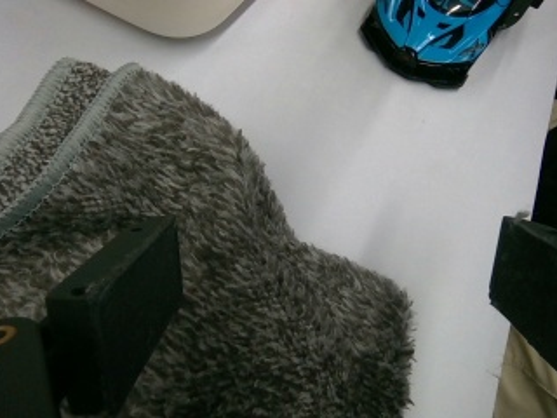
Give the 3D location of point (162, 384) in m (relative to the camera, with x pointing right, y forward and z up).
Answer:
(-0.029, 0.097, -0.044)

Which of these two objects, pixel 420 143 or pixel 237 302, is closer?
pixel 237 302

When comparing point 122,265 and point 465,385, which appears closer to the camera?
point 122,265

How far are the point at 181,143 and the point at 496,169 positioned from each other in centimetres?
15.7

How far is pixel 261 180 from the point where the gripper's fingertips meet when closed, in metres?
0.040

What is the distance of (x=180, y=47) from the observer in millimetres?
206

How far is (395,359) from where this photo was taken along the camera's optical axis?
0.380 ft

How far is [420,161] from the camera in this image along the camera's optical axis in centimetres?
18.7

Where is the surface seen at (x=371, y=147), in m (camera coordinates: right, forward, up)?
(0.047, 0.189, 0.031)

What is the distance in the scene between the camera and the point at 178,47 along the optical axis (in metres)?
0.206

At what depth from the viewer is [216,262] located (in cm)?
10.8

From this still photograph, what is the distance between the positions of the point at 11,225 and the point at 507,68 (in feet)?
0.827

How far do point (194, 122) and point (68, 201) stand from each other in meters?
0.046

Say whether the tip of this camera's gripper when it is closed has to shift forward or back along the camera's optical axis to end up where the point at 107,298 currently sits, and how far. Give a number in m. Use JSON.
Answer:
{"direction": "back", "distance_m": 0.048}

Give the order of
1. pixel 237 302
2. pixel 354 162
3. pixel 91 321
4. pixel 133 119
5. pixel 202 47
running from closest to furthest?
pixel 91 321, pixel 237 302, pixel 133 119, pixel 354 162, pixel 202 47

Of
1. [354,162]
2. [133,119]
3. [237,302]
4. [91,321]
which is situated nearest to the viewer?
[91,321]

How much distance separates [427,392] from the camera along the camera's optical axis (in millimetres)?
146

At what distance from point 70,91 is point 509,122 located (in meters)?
0.210

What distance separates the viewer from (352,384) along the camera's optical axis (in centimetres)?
10.9

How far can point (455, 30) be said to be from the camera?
0.195 m

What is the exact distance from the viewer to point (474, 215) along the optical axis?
17.7 centimetres

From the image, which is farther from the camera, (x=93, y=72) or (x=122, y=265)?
(x=93, y=72)

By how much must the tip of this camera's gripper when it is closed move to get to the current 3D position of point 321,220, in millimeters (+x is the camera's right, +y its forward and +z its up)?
(3, 59, 2)

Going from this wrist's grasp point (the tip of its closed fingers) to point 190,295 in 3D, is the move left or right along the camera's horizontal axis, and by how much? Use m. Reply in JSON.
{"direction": "left", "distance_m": 0.041}

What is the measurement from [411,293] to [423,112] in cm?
9.9

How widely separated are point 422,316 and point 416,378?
25 mm

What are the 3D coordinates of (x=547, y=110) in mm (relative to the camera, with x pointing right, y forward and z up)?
(155, 207, 57)
